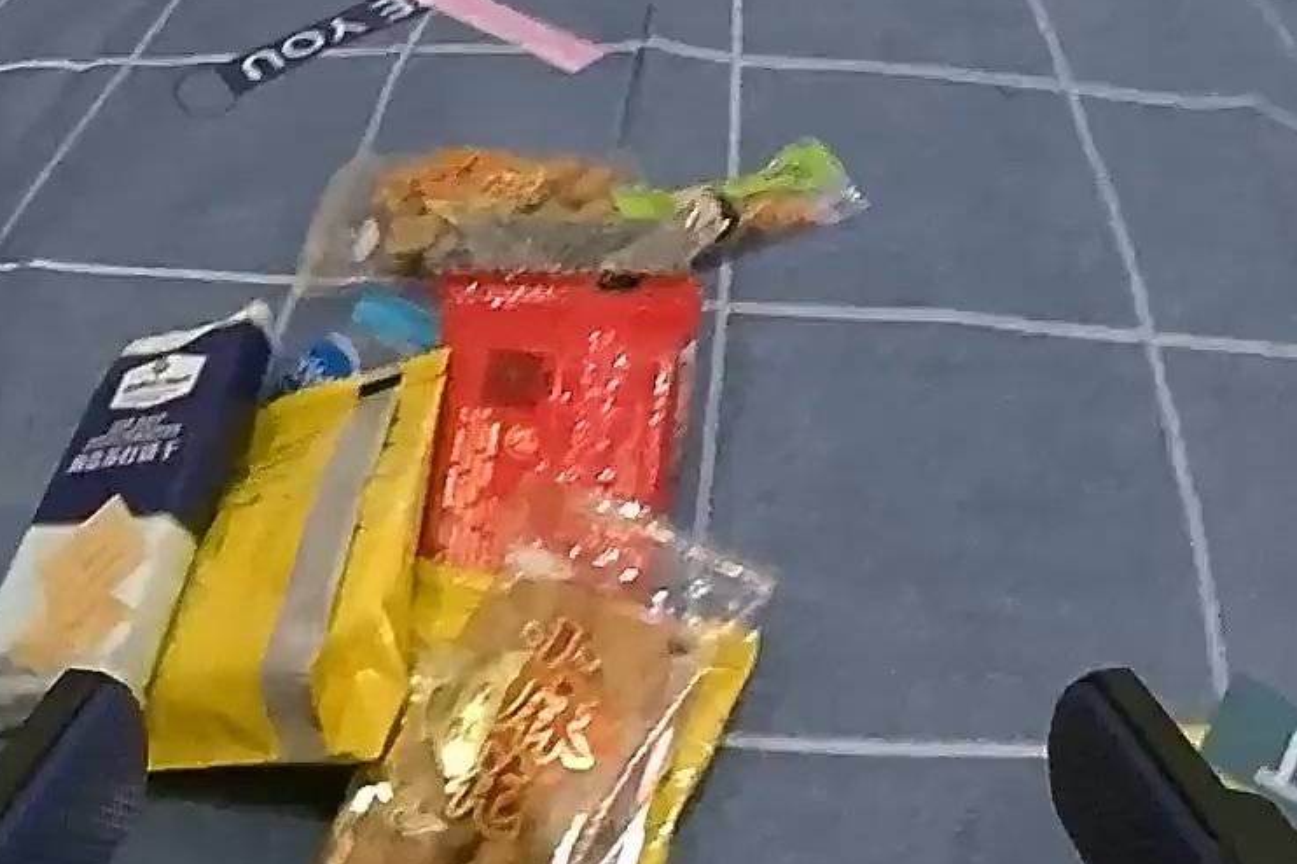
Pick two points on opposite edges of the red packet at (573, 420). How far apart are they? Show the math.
Physical size ≈ 5.2 cm
Opposite edges: (442, 412), (683, 427)
Size in pixels = √((683 - 442)² + (427 - 412)²) = 241 px
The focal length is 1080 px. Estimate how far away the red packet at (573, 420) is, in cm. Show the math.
Distance = focal length · physical size / size in pixels = 1080 · 5.2 / 241 = 23.3 cm
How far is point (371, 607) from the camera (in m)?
0.199
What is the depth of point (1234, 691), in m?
0.201
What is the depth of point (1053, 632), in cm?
21.9
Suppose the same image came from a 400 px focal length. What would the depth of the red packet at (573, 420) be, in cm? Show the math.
Distance = focal length · physical size / size in pixels = 400 · 5.2 / 241 = 8.6 cm
